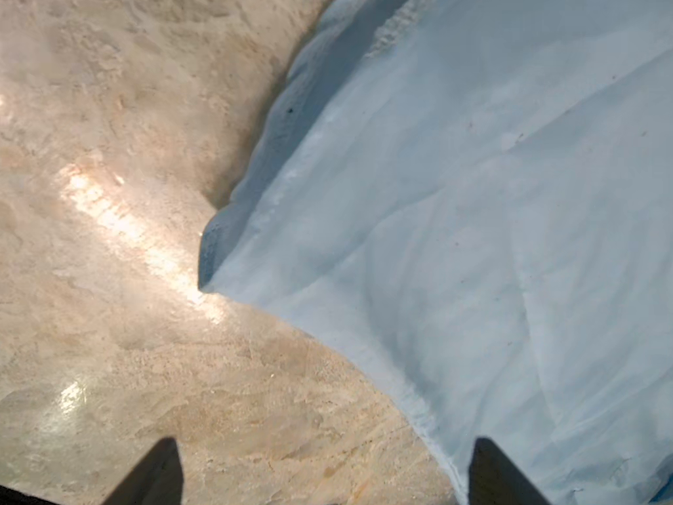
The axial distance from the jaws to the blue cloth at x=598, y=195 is 0.147 metres.
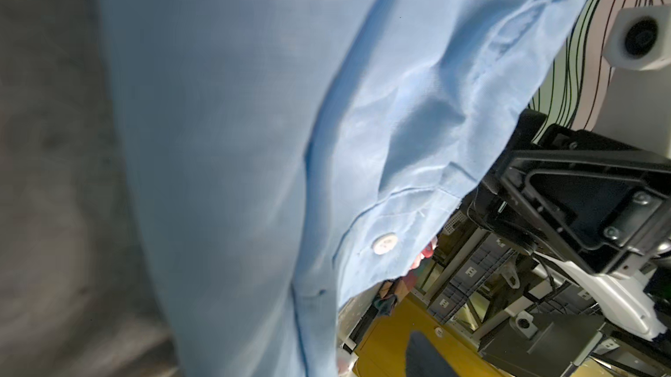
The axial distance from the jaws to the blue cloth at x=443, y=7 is 0.010 metres.
